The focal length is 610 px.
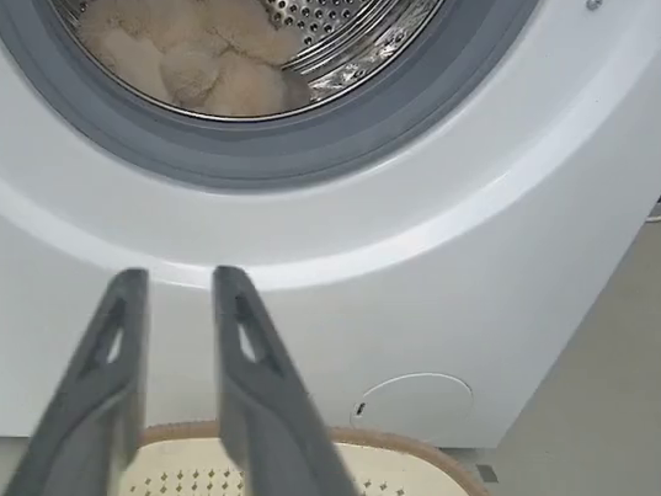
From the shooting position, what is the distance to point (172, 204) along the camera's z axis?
42.8 cm

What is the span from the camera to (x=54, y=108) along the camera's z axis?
36.9 cm

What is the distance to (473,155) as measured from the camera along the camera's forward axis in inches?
17.83

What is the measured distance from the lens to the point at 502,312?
529mm

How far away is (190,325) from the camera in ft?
1.560

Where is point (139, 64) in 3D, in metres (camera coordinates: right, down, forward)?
(-0.176, -0.170, 0.530)

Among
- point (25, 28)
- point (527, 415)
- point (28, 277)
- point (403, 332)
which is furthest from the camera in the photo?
point (527, 415)

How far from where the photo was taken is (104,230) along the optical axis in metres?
0.427

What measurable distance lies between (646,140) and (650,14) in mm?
84

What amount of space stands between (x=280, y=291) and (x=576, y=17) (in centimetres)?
26.7

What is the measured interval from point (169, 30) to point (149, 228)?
0.210 meters

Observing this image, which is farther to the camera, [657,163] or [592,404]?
[592,404]

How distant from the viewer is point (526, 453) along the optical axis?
70.7 centimetres

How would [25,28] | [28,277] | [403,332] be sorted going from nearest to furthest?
[25,28] < [28,277] < [403,332]

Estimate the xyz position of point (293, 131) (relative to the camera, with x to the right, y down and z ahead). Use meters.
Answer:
(-0.030, -0.089, 0.460)

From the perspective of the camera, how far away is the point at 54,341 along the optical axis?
1.516 ft

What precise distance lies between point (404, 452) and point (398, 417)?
11.4cm

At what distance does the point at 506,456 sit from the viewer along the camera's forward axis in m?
0.698

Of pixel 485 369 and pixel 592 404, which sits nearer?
pixel 485 369

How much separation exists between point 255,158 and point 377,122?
8.6cm

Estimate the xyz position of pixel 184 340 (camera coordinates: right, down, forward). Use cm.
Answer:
(-12.2, 7.7, 48.4)

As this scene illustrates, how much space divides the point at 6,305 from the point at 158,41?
0.275m

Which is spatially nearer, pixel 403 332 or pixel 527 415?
pixel 403 332
